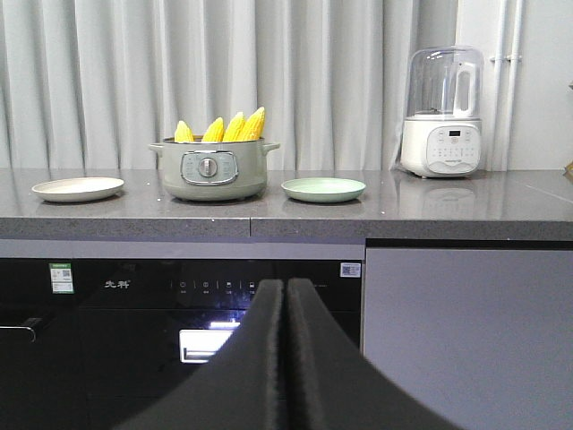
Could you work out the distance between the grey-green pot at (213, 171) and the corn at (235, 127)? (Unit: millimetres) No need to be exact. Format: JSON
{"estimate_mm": 214}
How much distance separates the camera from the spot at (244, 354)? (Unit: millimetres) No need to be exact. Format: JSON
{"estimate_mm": 80}
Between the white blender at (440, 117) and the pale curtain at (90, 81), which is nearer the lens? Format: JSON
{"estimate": "white blender"}
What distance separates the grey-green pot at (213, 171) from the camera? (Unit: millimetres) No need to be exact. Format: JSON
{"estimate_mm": 942}
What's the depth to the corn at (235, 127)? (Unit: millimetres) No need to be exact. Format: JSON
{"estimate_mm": 1116}
